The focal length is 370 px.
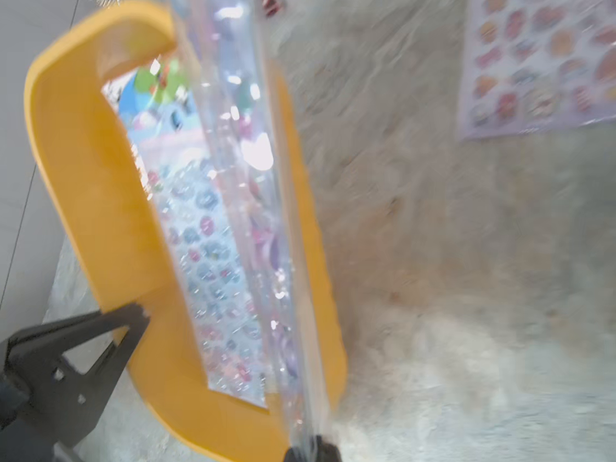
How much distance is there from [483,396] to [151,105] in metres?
0.25

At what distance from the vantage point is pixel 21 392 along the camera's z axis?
0.657 ft

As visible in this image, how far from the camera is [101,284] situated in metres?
0.27

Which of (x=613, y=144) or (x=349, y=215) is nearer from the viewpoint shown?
(x=613, y=144)

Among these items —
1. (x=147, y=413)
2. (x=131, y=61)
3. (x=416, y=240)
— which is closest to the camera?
(x=131, y=61)

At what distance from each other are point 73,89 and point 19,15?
1.814 feet

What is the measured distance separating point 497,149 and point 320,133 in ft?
0.49

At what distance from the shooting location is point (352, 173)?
1.001 ft

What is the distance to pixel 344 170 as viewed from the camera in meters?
0.31

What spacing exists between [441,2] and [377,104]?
83 millimetres

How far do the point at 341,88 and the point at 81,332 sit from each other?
270 mm

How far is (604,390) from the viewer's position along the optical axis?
186 millimetres

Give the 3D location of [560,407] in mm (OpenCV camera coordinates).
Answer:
(137, 89, 195)

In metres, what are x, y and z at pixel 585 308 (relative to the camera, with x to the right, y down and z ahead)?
(0.151, 0.040, 0.198)

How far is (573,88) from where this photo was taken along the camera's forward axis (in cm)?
22.4

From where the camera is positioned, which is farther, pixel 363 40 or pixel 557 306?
pixel 363 40

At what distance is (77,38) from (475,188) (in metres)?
0.24

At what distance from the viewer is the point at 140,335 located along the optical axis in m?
0.28

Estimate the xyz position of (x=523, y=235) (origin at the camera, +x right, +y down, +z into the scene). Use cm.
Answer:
(13.0, 0.3, 22.3)

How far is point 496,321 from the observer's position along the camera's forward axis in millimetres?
222

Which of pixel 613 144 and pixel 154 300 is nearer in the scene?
pixel 613 144

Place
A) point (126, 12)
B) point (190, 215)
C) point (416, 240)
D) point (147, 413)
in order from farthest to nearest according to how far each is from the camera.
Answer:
point (147, 413)
point (416, 240)
point (190, 215)
point (126, 12)

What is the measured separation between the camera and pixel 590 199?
0.21 meters
